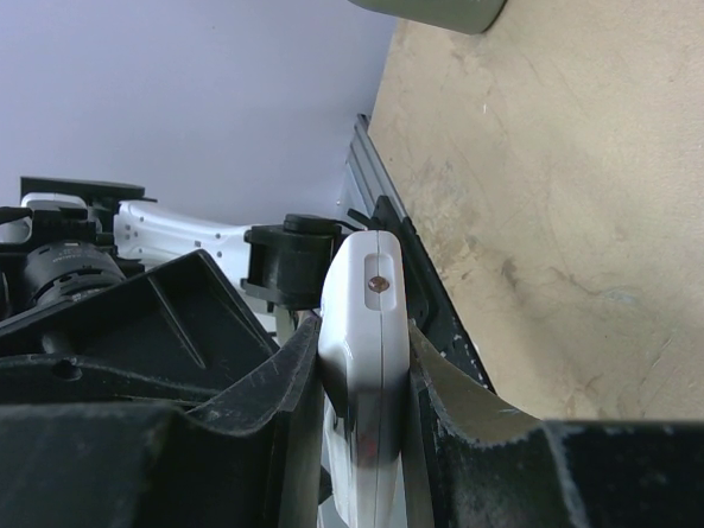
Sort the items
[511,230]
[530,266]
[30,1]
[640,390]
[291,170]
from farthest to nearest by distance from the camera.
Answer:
[291,170] > [30,1] > [511,230] > [530,266] > [640,390]

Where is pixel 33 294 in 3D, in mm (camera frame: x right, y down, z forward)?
(-158, 15, 235)

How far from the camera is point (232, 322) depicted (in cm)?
18.0

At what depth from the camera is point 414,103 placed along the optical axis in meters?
0.496

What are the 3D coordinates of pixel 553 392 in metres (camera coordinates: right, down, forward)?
(0.116, 0.074, 0.263)

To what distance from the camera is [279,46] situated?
0.602 meters

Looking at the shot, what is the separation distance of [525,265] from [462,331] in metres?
0.089

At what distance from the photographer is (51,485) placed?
3.1 centimetres

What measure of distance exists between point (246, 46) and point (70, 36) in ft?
0.660

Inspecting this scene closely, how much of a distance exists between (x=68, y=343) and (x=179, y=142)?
0.551m

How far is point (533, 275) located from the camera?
289 mm

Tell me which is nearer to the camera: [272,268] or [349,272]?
[349,272]

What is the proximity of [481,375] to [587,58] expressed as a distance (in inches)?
8.39

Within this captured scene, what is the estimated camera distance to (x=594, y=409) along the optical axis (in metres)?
0.234

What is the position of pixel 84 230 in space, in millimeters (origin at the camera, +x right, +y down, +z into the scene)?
(-167, -21, 296)

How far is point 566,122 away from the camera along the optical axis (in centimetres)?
26.9

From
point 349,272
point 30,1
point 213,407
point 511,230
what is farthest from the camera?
point 30,1

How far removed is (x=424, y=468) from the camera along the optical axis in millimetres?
79

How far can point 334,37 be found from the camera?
60.5 centimetres

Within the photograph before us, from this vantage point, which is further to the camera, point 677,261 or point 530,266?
point 530,266

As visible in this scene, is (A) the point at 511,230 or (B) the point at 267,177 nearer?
(A) the point at 511,230

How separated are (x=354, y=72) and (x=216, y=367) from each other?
56.2cm
